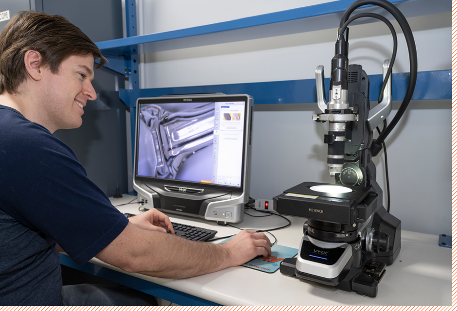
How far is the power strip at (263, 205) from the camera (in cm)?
144.1
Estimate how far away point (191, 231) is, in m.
1.10
